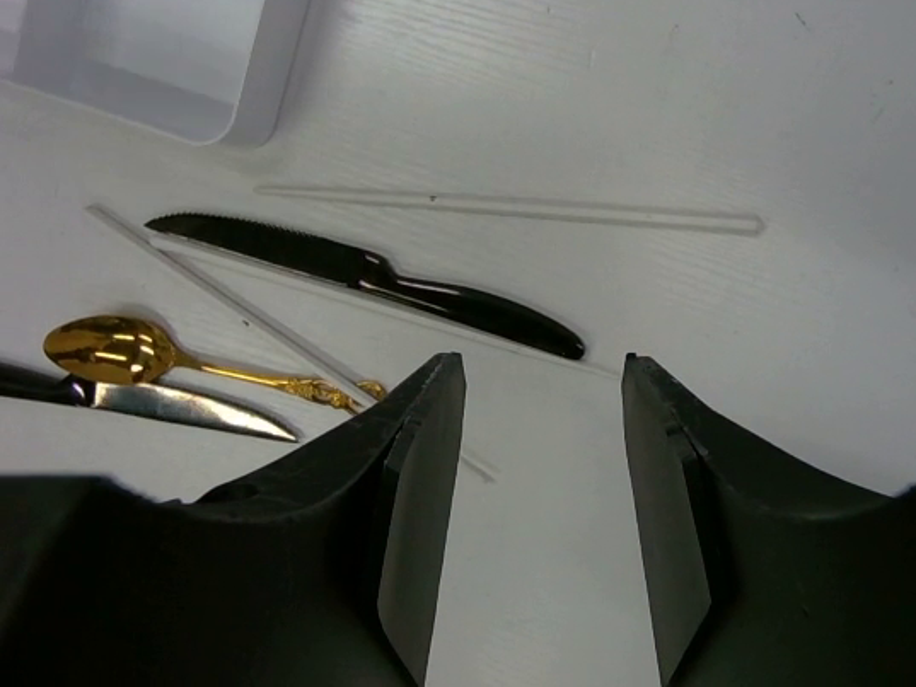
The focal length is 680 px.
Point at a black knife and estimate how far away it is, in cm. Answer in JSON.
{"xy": [353, 268], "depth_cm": 31.3}
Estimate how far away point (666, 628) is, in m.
0.104
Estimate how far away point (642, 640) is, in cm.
32.3
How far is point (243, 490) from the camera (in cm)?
7.5
